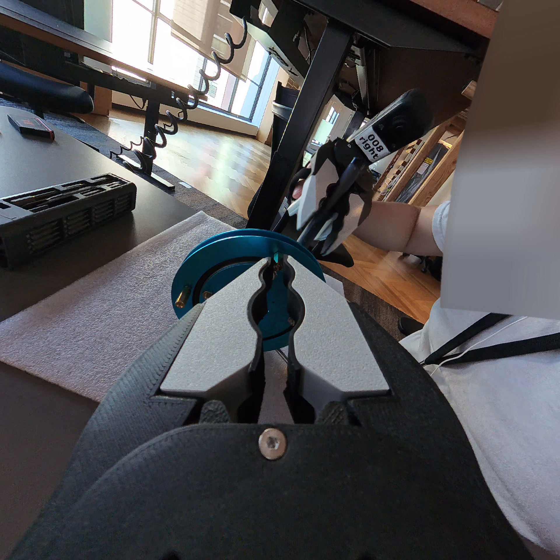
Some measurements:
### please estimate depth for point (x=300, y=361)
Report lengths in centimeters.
7.2 cm

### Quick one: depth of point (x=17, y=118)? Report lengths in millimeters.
380 mm

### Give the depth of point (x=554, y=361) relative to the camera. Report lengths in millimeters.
202 mm

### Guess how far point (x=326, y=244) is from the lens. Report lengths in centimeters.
24.5 cm

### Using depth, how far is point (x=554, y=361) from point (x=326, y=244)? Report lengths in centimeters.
22.1 cm

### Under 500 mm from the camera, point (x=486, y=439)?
Yes

